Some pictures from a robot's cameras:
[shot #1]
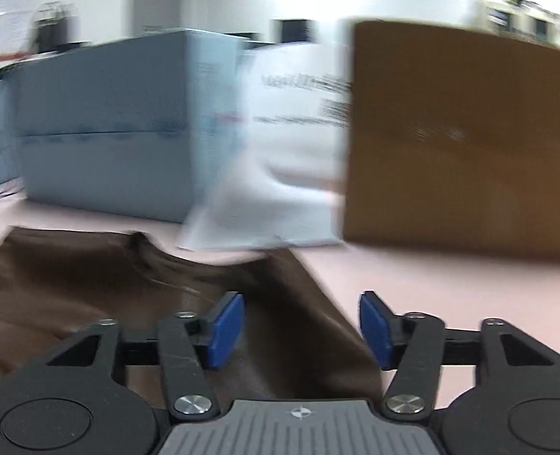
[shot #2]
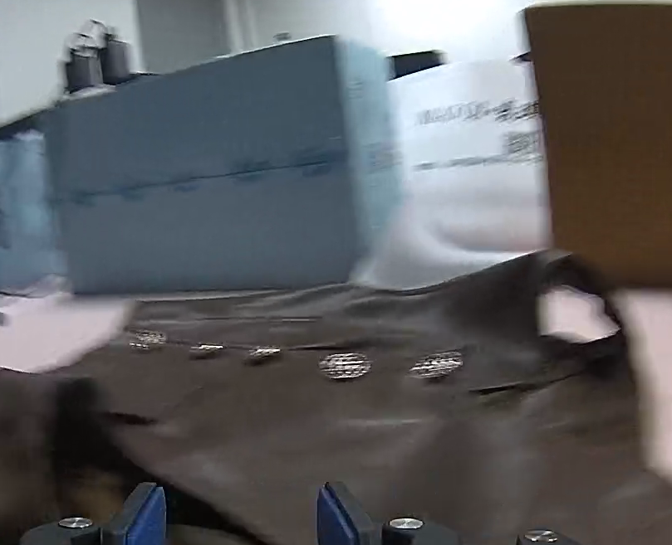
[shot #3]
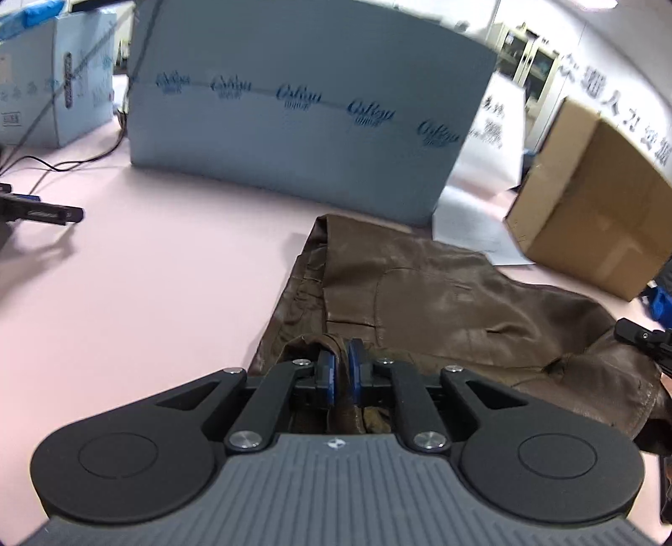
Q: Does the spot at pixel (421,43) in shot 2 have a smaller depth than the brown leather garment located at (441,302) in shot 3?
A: No.
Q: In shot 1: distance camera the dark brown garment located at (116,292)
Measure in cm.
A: Approximately 32.9 cm.
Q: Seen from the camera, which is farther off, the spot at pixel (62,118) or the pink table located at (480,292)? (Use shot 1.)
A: The spot at pixel (62,118).
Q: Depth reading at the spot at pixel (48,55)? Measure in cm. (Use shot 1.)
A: Approximately 55.0 cm.
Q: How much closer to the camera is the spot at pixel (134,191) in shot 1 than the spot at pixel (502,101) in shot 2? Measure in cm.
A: 35.3 cm.
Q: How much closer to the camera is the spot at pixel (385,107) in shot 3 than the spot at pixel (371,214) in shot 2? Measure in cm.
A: 38.1 cm.
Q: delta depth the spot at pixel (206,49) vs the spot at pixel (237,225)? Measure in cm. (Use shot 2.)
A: Approximately 371.8 cm.
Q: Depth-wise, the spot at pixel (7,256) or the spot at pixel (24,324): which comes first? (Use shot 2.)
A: The spot at pixel (24,324).
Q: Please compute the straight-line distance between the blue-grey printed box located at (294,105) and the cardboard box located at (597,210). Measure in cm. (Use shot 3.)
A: Approximately 49.2 cm.
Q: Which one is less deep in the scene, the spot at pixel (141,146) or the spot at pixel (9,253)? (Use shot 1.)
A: The spot at pixel (9,253).
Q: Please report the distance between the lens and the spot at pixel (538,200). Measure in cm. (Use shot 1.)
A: Approximately 38.6 cm.
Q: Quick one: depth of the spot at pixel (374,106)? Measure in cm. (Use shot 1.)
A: Approximately 41.1 cm.
